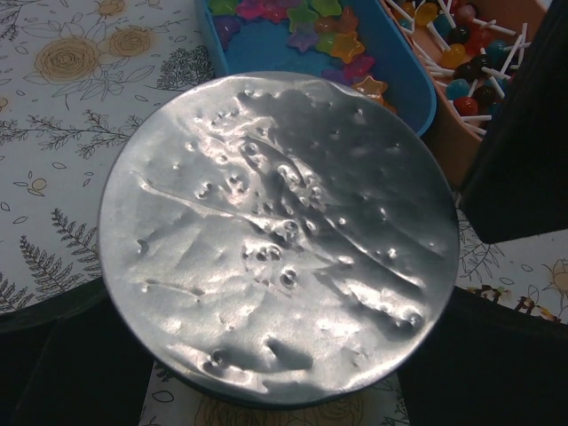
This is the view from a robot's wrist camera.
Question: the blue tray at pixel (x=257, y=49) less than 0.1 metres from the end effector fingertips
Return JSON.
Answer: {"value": false}

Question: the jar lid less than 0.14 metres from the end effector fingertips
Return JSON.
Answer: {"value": true}

